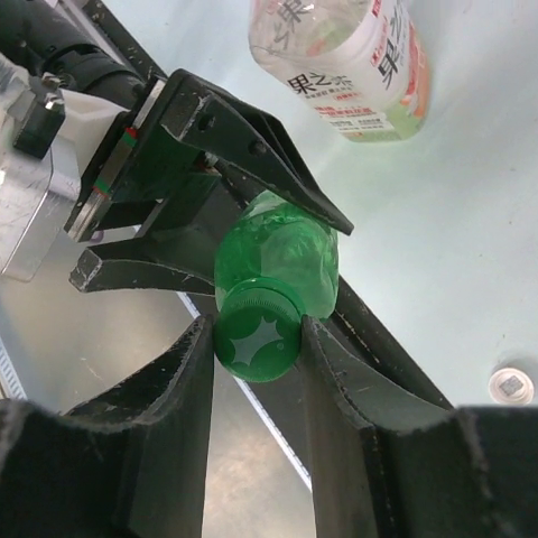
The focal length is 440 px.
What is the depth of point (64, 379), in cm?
63.4
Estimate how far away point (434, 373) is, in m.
0.37
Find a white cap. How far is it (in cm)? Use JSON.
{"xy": [511, 387], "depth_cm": 34.1}
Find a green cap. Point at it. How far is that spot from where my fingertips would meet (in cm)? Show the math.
Where the fingertips would meet: pixel (258, 321), depth ~ 14.9 cm
Green cap: pixel (258, 330), depth ~ 13.7 cm
Ahead = object depth - fingertip depth = 13.7 - 14.9 = -1.2 cm
Right of the fingertips ~ 0.0 cm
Down from the fingertips ~ 0.1 cm
Distance = sqrt(ahead**2 + right**2 + down**2) = sqrt((-1.2)**2 + 0.0**2 + 0.1**2) = 1.2 cm
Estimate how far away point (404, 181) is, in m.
0.39
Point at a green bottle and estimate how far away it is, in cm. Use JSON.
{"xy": [277, 258], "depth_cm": 17.9}
